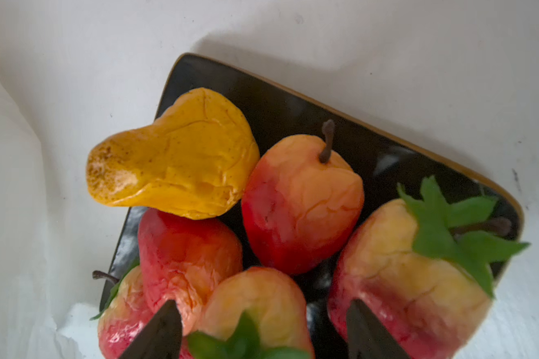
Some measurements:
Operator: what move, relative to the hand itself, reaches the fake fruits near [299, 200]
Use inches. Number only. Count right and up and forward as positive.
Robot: 0.7, 0.8, 1.4
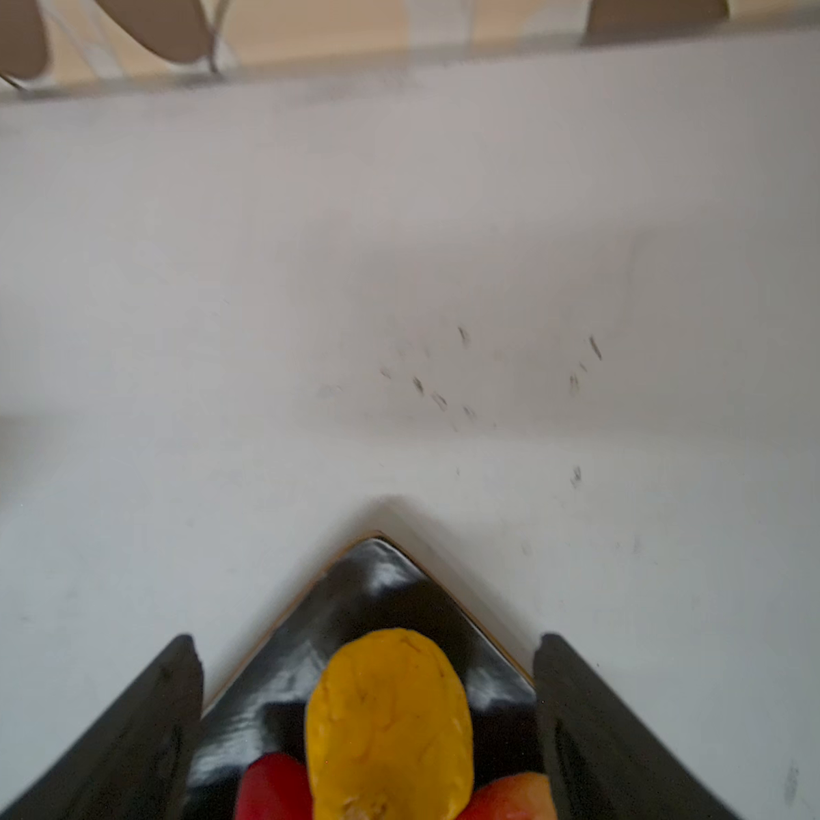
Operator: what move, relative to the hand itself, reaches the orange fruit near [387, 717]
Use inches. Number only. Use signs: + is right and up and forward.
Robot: 0.3, -2.8, 1.2
